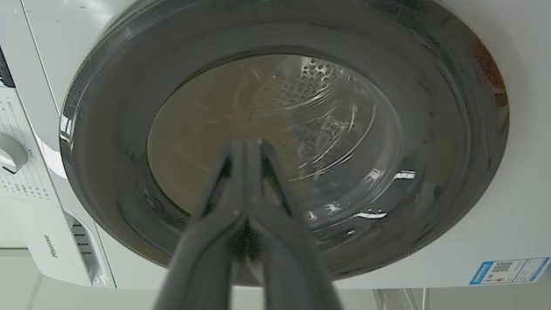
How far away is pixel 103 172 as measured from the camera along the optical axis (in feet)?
1.612

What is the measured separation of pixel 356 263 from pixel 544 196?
0.888ft

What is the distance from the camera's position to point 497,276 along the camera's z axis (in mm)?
752

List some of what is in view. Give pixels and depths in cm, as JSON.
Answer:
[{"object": "door", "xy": [454, 81], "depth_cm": 42.3}]

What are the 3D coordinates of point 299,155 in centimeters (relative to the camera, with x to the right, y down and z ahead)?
(3.2, 0.1, 61.2)

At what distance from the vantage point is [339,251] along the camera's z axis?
0.637 metres

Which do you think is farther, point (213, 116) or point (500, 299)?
point (500, 299)

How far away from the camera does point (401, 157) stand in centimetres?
53.9

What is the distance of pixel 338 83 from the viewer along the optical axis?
524 mm

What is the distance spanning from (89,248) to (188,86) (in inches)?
13.25

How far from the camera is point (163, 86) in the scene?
1.391ft

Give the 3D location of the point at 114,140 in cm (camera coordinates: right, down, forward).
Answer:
(-17.7, -1.5, 46.5)

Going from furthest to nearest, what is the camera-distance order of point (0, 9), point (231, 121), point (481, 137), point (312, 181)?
point (312, 181) → point (231, 121) → point (481, 137) → point (0, 9)

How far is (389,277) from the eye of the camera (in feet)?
2.401

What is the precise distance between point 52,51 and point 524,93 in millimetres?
511

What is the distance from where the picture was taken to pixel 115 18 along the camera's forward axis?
0.403 metres

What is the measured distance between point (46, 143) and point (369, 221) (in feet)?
1.417

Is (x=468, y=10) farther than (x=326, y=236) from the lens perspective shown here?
No
